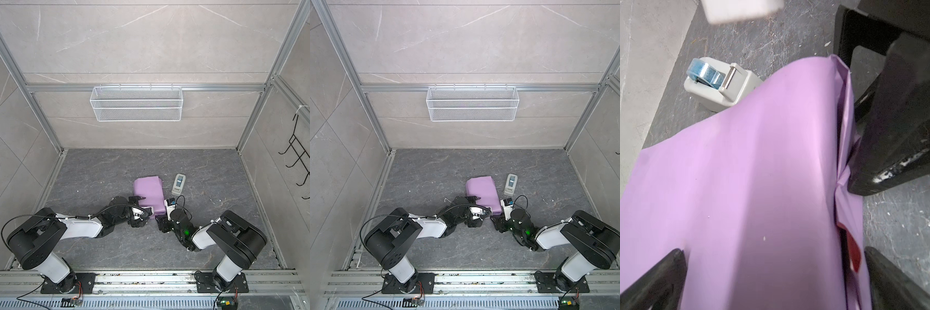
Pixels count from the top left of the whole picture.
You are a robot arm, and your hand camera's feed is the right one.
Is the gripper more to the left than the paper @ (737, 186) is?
no
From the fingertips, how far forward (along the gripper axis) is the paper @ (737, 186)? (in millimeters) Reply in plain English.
The forward distance from the fingertips along the gripper's pointing direction to the paper @ (737, 186) is 20 mm.
